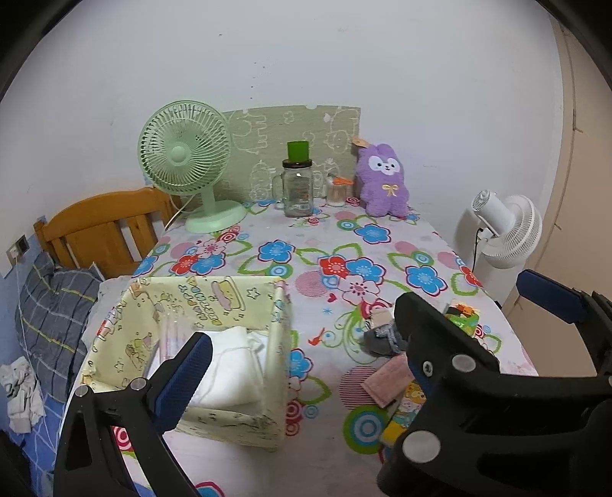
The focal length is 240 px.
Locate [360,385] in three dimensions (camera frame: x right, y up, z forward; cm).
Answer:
(5.9, -13.5, 24.1)

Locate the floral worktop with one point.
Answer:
(313,244)

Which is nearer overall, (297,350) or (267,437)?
(267,437)

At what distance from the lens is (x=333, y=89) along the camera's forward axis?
0.509 meters

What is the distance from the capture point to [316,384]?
0.244 m

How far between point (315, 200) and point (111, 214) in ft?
2.390

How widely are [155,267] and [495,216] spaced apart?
95.9 centimetres

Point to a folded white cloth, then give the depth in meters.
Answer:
(229, 367), 0.219 meters

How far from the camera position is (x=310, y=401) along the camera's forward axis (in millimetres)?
227

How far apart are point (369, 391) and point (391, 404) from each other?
0.030m

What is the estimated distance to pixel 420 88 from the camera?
1.625 feet

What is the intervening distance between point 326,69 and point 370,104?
16.1cm

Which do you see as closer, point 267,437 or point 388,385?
point 267,437

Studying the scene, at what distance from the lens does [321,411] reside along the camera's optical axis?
217mm

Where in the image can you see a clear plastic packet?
[172,335]

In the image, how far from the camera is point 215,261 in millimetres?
443

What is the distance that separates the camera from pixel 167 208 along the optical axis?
63.0 centimetres

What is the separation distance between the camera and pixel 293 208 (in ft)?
1.877

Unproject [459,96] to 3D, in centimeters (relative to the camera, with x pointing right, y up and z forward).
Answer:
(49.6, 56.0, 49.4)

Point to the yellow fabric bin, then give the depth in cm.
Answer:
[245,420], 12.6 cm

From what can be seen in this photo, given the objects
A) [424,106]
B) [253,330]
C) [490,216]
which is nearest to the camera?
[253,330]
